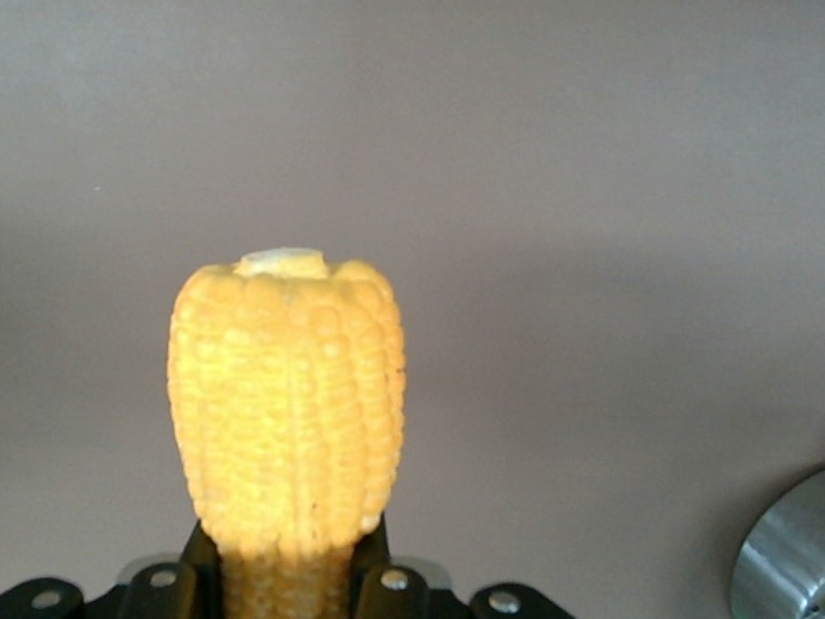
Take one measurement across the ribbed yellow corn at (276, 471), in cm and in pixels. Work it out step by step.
Physical span ≈ 4.3 cm
Edge pixels: (185, 471), (395, 471)
Span in pixels = 395 - 185 = 210 px
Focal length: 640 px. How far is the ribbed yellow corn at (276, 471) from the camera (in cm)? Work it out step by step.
Distance = focal length × physical span / span in pixels = 640 × 4.3 / 210 = 13.1 cm
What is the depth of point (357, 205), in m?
0.473
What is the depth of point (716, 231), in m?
0.468
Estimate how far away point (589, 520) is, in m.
0.533
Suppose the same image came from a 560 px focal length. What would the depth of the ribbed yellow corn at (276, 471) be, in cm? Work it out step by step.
Distance = focal length × physical span / span in pixels = 560 × 4.3 / 210 = 11.5 cm
